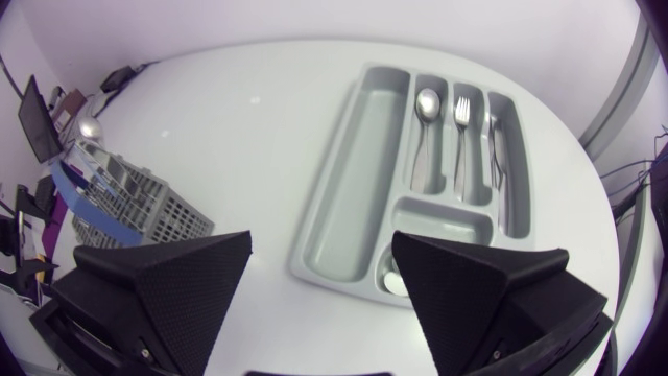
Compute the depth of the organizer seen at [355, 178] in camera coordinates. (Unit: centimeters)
Around 32.8 centimeters

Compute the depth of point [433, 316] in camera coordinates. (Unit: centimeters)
Around 6.5 centimeters

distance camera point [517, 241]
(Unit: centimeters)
Around 20.4 centimeters

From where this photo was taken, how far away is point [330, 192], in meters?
Around 0.296 meters

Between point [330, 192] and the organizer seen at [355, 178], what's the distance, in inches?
Around 2.0 inches

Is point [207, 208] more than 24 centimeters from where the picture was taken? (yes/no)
Yes

